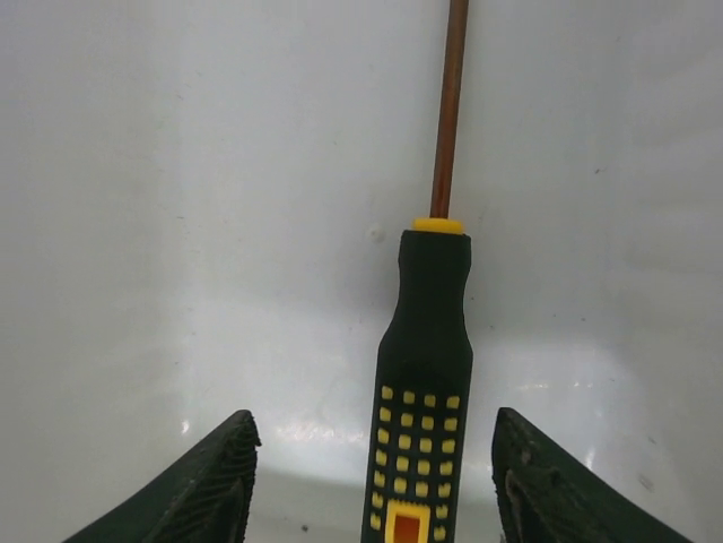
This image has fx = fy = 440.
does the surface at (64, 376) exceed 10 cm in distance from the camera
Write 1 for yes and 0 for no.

1

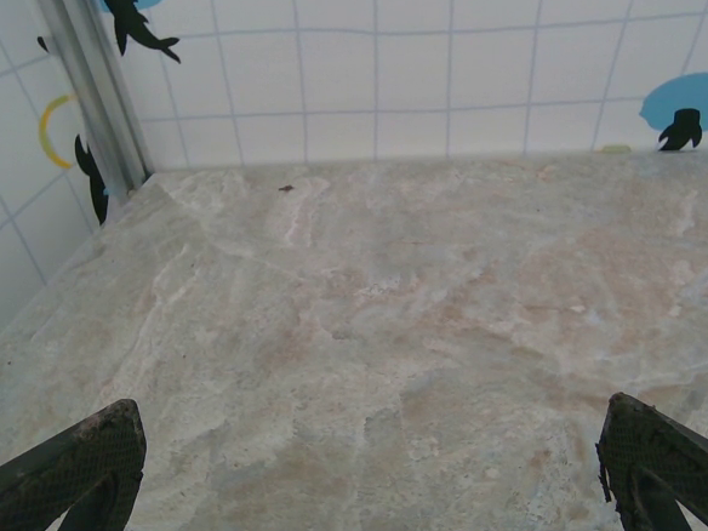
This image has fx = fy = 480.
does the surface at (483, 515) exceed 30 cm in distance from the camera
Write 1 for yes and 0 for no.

0

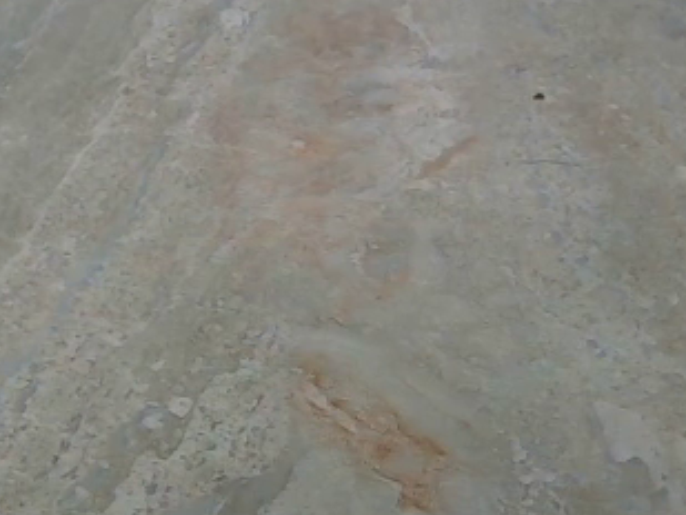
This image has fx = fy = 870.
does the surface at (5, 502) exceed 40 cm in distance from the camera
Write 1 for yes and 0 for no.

0

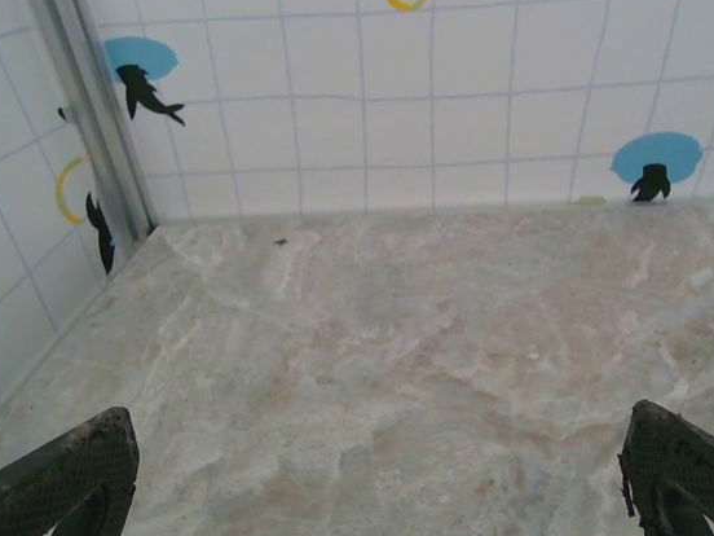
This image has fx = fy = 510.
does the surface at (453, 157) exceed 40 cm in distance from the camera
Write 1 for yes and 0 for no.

1

